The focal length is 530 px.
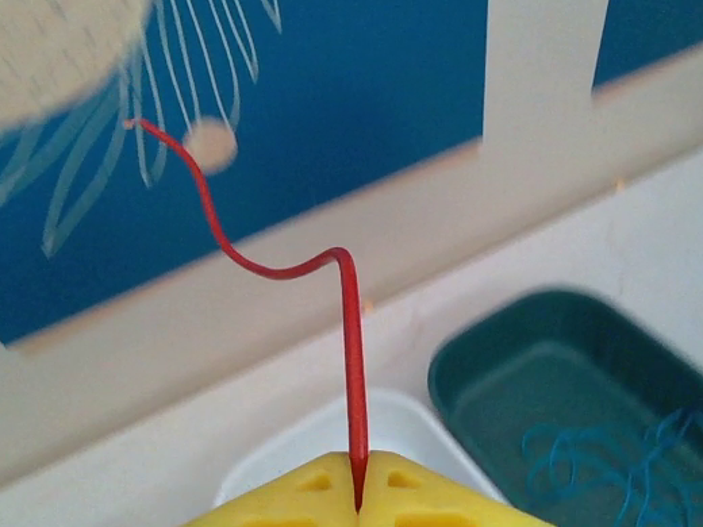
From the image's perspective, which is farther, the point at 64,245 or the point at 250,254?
the point at 250,254

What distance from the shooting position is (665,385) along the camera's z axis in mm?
377

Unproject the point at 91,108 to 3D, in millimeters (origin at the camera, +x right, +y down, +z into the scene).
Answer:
(-152, -90, 313)

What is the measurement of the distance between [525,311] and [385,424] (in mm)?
143

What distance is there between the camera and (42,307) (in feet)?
1.216

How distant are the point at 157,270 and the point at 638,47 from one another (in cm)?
47.2

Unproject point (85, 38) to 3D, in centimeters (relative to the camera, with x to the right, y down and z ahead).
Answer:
(-14.4, -12.2, 29.1)

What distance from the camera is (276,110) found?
368mm

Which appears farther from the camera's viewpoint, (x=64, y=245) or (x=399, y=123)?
(x=399, y=123)

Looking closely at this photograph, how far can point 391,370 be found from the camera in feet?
1.531

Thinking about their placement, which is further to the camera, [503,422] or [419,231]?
[419,231]

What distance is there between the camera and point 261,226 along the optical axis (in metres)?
0.420

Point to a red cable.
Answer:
[354,354]

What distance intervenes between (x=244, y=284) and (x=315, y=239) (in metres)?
0.071

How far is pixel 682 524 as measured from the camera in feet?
1.123

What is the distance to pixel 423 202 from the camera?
48.7 cm

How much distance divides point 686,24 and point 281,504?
0.606 m

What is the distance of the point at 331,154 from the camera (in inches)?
16.17
